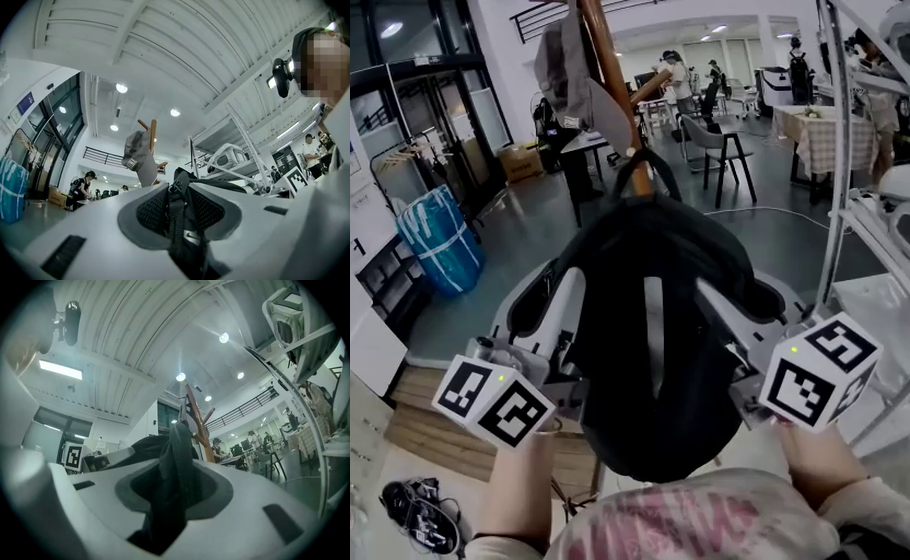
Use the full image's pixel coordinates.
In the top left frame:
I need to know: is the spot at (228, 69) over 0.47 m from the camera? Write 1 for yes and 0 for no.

1

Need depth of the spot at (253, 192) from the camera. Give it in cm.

About 60.0 cm from the camera.

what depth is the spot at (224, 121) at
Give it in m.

About 0.818 m.

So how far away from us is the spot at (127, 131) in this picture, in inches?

Its depth is about 225.7 in.

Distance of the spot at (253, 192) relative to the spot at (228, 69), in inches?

roughly 72.1 in

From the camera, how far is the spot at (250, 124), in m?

Maybe 2.331 m.

